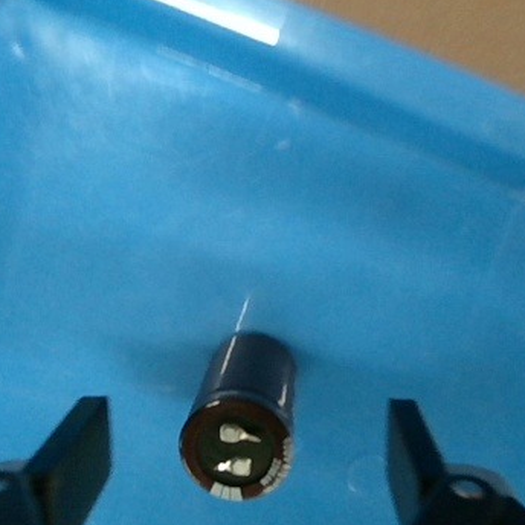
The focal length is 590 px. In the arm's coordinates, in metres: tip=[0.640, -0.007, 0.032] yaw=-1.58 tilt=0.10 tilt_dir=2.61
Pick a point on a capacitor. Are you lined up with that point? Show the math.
Capacitor: at (237, 434)
Spot straight below the gripper: (247, 442)
Offset right in the image ≈ -0.001 m
Offset up in the image ≈ 0.008 m
Image right, in the arm's axes = (cos(yaw), sin(yaw)) = (cos(-1.58), sin(-1.58)) = (-0.009, -1.000)
Image up, in the arm's axes = (-sin(yaw), cos(yaw)) = (1.000, -0.009)
Move = offset right · image right + offset up · image up = -0.001 · (-0.009, -1.000) + 0.008 · (1.000, -0.009) = (0.008, 0.001) m
Goal = tip + move = (0.640, -0.007) + (0.008, 0.001) = (0.648, -0.006) m
Distance to move = √(0.008² + 0.001²) = 0.008 m
Lined up (within 0.02 m)? 0.008 < 0.02, so yes
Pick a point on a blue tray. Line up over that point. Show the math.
Blue tray: at (84, 150)
Spot straight below the gripper: (247, 442)
Offset right in the image ≈ -0.054 m
Offset up in the image ≈ 0.080 m
Image right, in the arm's axes = (cos(yaw), sin(yaw)) = (cos(-1.58), sin(-1.58)) = (-0.009, -1.000)
Image up, in the arm's axes = (-sin(yaw), cos(yaw)) = (1.000, -0.009)
Move = offset right · image right + offset up · image up = -0.054 · (-0.009, -1.000) + 0.080 · (1.000, -0.009) = (0.080, 0.053) m
Goal = tip + move = (0.640, -0.007) + (0.080, 0.053) = (0.720, 0.046) m
Distance to move = √(0.080² + 0.053²) = 0.096 m
Lined up before the move (within 0.02 m)? 0.096 ≥ 0.02, so no
